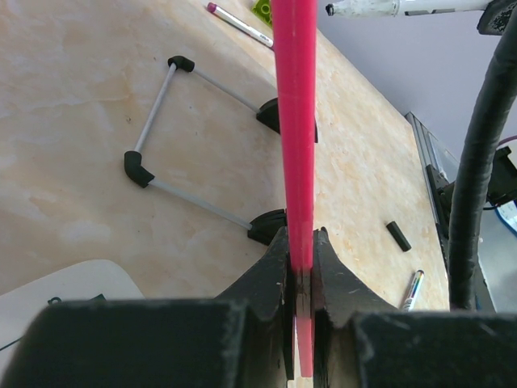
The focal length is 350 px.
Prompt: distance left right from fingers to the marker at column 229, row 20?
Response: Left by 0.095 m

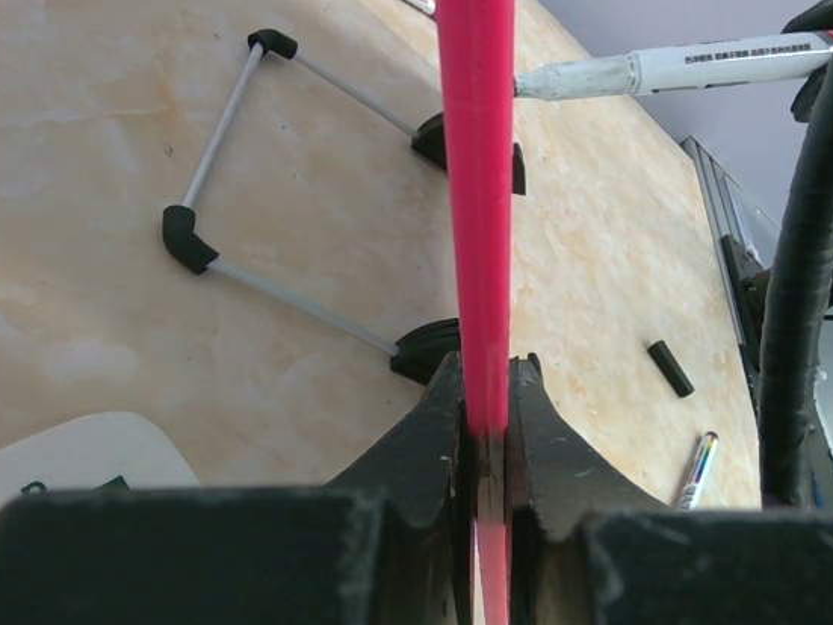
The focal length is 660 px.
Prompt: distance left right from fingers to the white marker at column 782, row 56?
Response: Right by 0.070 m

